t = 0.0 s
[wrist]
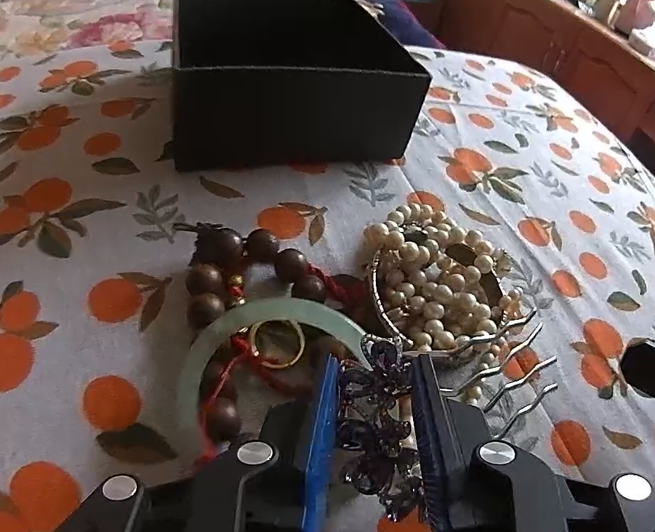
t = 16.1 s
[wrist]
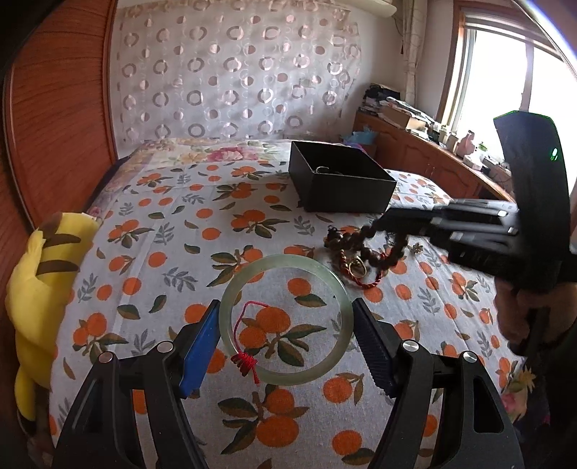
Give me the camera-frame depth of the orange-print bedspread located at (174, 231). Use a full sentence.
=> The orange-print bedspread located at (174, 231) is at a depth of 23.2 cm.
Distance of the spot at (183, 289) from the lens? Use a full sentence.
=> The camera depth at the spot at (183, 289) is 18.0 cm.
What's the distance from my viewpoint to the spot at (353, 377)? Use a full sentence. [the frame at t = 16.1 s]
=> The range from the camera to the spot at (353, 377) is 14.1 cm.
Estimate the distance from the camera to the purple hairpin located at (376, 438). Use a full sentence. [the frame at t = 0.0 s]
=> The distance from the camera to the purple hairpin located at (376, 438) is 11.6 cm.
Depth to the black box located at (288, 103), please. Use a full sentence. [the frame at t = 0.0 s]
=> The black box located at (288, 103) lies at roughly 19.8 cm from the camera.
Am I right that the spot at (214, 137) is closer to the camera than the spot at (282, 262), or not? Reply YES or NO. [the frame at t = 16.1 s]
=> NO
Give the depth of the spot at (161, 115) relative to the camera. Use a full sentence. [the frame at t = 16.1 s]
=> The spot at (161, 115) appears at a camera distance of 152.0 cm.
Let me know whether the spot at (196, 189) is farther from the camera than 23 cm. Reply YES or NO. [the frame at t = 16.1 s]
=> YES
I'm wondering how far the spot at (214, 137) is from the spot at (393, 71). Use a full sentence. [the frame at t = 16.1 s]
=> Between the spot at (393, 71) and the spot at (214, 137), the distance is 201.9 cm.
